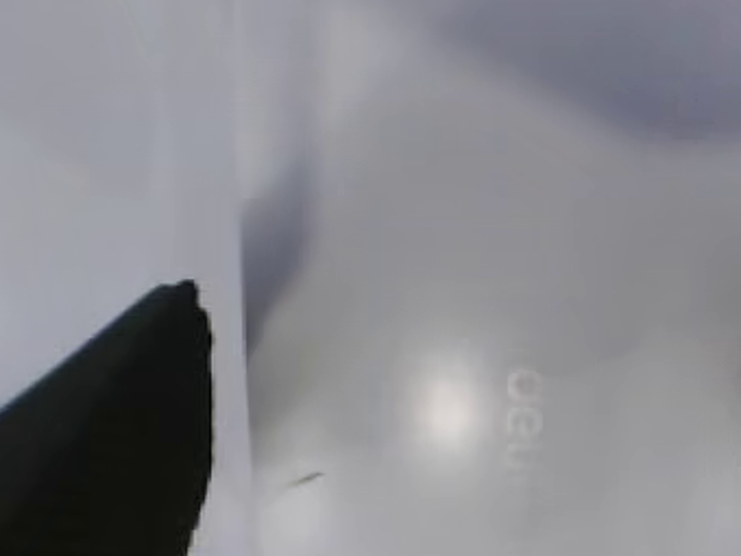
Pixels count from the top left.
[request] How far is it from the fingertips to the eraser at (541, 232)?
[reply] around 1.8 centimeters
